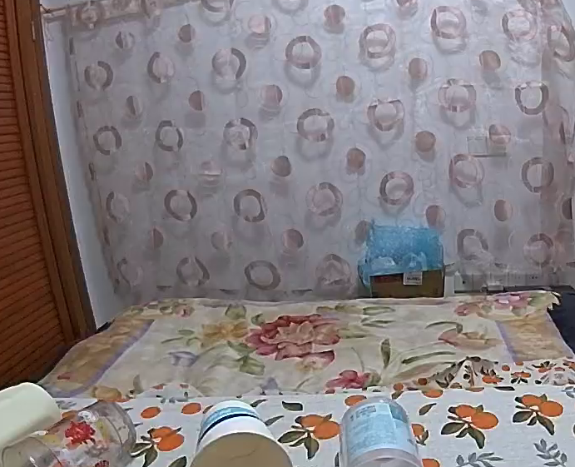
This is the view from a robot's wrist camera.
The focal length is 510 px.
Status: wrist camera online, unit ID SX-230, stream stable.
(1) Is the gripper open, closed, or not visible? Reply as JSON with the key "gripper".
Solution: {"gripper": "not visible"}
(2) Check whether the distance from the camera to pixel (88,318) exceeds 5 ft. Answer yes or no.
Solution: yes
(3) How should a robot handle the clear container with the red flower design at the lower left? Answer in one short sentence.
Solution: Grip it gently around its sides and avoid squeezing hard, since it may be fragile.
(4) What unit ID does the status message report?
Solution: SX-230
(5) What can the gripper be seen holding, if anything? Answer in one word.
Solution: Nothing
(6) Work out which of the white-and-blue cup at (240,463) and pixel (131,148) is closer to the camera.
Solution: white-and-blue cup at (240,463)
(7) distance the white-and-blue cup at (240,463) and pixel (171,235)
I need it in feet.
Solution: 7.0
